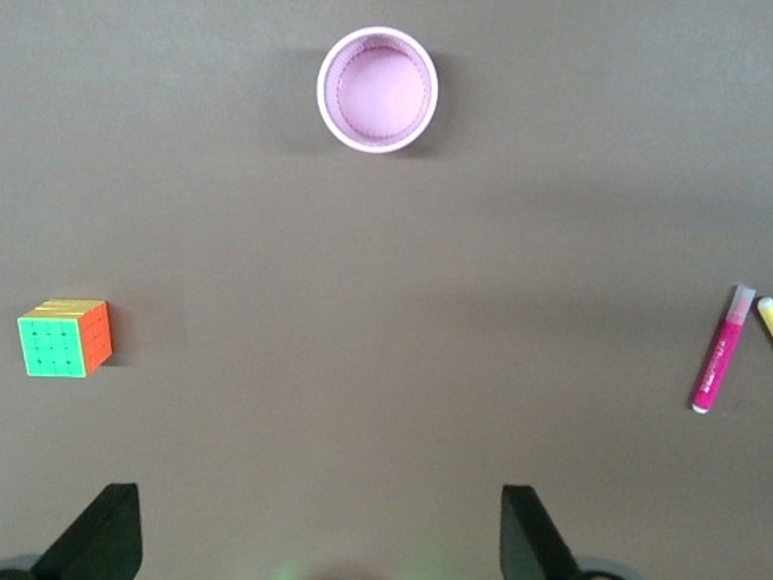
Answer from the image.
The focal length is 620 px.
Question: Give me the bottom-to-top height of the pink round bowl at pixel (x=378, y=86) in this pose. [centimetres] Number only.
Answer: 8

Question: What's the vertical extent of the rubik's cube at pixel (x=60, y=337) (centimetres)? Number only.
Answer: 6

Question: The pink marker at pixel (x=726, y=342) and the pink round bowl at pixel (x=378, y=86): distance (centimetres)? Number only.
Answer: 41

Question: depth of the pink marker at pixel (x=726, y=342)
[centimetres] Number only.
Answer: 58

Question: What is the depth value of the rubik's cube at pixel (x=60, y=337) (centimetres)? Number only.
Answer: 57

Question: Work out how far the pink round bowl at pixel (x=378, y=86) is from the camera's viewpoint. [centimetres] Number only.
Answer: 54

